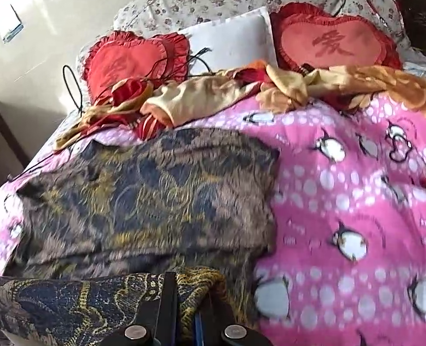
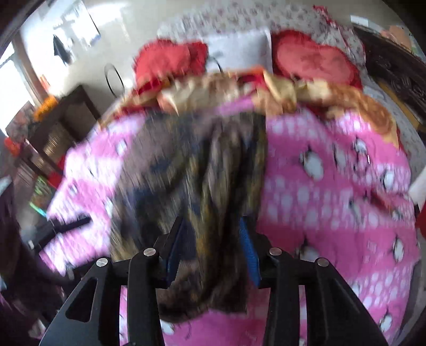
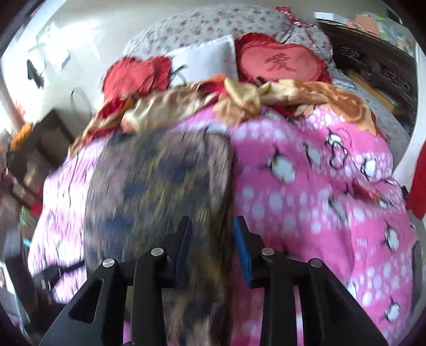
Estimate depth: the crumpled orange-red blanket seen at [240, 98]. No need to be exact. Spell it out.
Twenty-eight centimetres.
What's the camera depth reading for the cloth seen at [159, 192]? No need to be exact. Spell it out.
Sixteen centimetres.
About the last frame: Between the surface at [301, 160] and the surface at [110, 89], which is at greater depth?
The surface at [110, 89].
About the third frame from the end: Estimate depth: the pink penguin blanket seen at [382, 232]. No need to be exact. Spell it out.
Twenty-four centimetres.
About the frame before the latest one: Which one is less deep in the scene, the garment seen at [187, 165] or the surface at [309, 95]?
The garment seen at [187, 165].
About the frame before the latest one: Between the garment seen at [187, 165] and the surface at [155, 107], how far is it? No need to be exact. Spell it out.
Twenty-five centimetres.
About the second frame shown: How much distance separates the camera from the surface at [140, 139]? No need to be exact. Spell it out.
Twenty-four centimetres.
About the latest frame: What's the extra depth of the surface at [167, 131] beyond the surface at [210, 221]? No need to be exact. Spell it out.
Seven centimetres.
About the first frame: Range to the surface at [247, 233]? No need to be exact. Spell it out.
Twenty-six centimetres.
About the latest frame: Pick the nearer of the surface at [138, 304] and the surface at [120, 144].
The surface at [138, 304].
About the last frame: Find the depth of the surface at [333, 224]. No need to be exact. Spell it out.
Fifteen centimetres.
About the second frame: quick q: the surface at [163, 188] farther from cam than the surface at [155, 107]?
No.
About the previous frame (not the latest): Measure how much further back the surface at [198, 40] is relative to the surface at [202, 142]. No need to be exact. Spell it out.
Thirty-five centimetres.
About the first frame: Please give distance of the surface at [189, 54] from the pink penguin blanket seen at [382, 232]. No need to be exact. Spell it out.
Seventy-three centimetres.
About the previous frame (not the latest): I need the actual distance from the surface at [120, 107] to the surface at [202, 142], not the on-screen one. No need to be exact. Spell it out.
Thirty-two centimetres.
